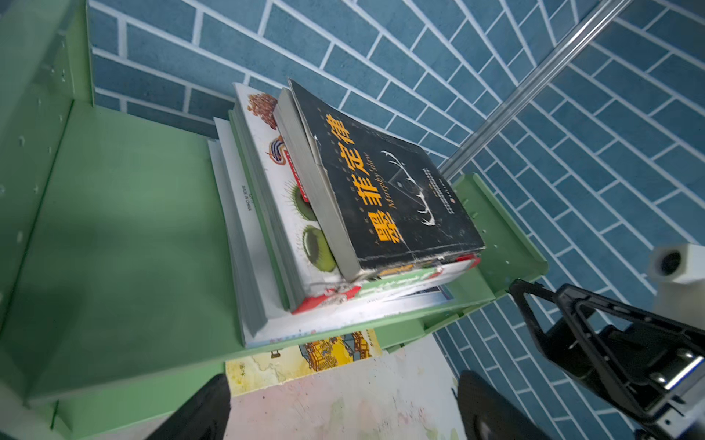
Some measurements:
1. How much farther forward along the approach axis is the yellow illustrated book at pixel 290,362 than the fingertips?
Close to 15.5 cm.
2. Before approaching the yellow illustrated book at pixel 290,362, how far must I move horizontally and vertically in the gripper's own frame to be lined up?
The alignment correction needed for the yellow illustrated book at pixel 290,362 in the gripper's frame is 6.4 cm left and 18.1 cm down.
